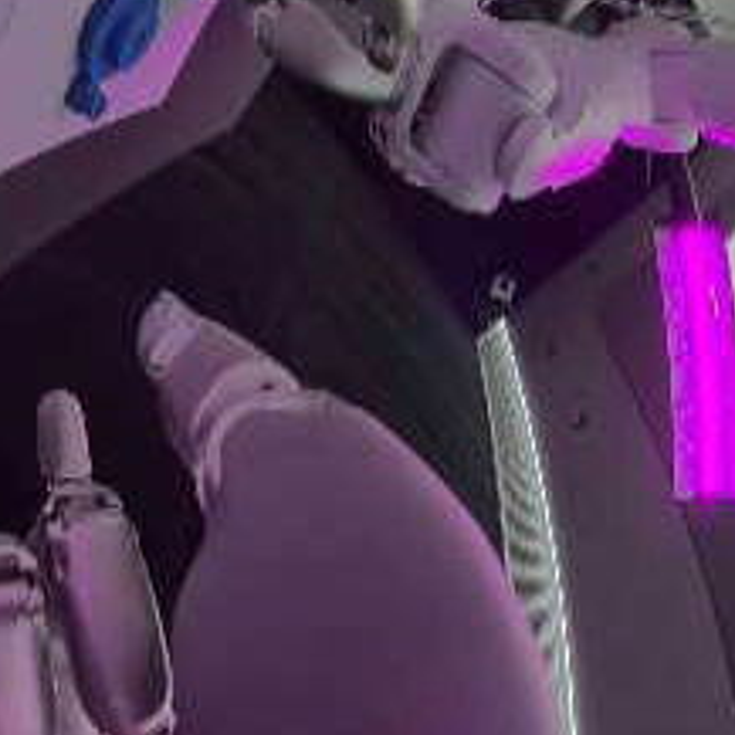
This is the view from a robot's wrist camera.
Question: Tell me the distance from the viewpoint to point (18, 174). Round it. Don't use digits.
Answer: nine inches

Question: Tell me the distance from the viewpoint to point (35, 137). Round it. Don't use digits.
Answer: nine inches

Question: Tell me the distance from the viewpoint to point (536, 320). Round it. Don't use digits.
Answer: one hundred twelve inches

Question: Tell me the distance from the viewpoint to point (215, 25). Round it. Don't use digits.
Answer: sixteen inches

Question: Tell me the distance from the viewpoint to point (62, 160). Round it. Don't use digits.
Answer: eleven inches

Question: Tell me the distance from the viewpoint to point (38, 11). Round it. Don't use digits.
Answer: six inches

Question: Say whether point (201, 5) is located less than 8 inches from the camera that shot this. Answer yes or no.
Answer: no

